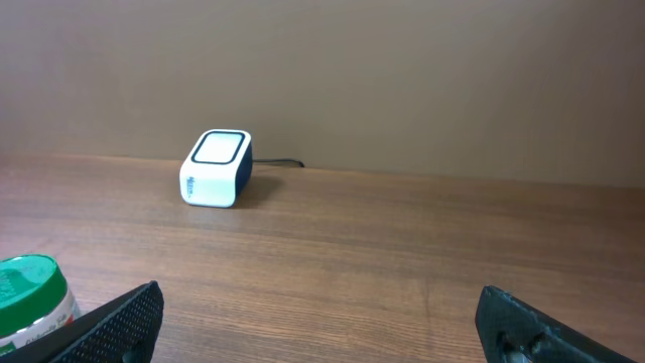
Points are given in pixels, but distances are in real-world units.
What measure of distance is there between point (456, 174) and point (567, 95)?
21.2 cm

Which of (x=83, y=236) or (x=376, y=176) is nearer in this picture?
(x=83, y=236)

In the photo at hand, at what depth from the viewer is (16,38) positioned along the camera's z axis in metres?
0.603

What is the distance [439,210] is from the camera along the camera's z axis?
49.9 cm

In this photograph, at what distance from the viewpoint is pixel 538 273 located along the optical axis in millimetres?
373

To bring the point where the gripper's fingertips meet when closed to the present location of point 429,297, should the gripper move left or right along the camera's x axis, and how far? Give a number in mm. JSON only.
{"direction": "right", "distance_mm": 115}

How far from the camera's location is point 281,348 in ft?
0.938

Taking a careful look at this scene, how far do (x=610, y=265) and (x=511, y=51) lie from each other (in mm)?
327

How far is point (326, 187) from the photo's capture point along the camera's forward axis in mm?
566

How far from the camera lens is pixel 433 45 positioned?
51.5cm

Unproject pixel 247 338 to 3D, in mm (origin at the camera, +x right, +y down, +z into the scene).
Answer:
(-65, 143, 295)

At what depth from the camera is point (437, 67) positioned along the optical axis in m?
0.528

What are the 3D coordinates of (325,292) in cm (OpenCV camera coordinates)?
(0.6, 11.9, 34.5)

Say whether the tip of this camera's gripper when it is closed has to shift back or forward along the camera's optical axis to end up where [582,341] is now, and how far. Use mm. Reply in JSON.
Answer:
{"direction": "back", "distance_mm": 32}

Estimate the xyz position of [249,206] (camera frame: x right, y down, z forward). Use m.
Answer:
(-0.108, 0.040, 0.505)

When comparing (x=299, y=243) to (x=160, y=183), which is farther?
(x=160, y=183)

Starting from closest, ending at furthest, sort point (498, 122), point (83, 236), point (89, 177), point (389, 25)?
point (83, 236) < point (389, 25) < point (498, 122) < point (89, 177)

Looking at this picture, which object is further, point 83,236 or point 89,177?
point 89,177

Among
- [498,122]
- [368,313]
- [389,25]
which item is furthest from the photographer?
[498,122]

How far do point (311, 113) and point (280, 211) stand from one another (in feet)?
0.656

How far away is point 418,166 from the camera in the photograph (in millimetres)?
611

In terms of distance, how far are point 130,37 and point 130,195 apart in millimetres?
280

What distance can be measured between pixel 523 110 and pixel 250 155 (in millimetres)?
463

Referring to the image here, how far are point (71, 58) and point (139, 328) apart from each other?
2.370 feet

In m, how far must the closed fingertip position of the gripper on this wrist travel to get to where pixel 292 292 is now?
0.265

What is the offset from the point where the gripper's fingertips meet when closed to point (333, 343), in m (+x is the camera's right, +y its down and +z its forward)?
(0.012, 0.111, 0.196)

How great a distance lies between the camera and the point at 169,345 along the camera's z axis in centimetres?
28.8
